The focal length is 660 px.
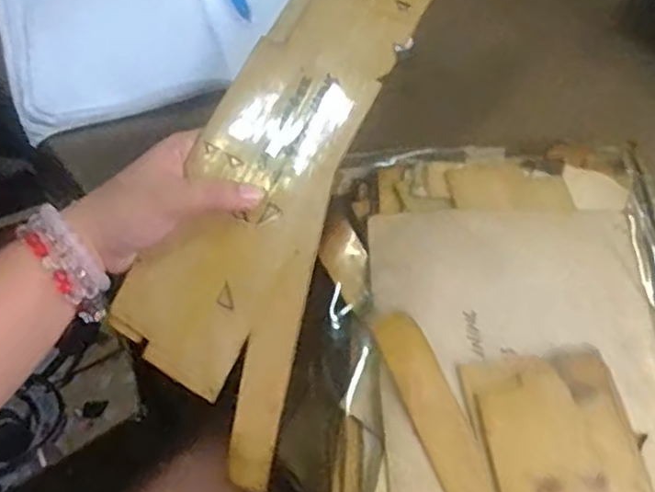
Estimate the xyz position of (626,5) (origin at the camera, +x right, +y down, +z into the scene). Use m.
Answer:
(0.233, -0.188, 0.508)

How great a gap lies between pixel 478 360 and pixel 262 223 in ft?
0.466

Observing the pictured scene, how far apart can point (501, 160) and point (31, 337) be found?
0.307 m

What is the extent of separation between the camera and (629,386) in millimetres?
375

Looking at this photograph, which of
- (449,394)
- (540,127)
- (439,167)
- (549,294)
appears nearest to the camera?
(449,394)

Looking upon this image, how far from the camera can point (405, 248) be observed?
402mm

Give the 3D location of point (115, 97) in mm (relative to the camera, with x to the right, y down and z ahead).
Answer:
(-151, -106, 460)

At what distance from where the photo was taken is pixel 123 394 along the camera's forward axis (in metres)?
1.081

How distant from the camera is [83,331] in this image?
1.097 m

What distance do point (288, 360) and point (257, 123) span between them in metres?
0.138

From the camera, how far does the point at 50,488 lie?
32.03 inches

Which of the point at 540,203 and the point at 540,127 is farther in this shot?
the point at 540,127

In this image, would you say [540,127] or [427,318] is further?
[540,127]

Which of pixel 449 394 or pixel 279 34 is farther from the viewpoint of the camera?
pixel 279 34

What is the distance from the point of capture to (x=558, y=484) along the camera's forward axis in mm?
344

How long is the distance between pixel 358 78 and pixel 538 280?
159mm

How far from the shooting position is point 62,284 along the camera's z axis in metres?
0.369

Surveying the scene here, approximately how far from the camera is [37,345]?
1.217 ft

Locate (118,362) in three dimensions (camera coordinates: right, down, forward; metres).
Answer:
(-0.342, 0.188, 1.095)

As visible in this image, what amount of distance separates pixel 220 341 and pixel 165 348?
34mm

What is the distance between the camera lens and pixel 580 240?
0.408 meters

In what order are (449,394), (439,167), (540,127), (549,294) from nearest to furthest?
1. (449,394)
2. (549,294)
3. (439,167)
4. (540,127)

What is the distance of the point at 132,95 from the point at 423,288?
247mm
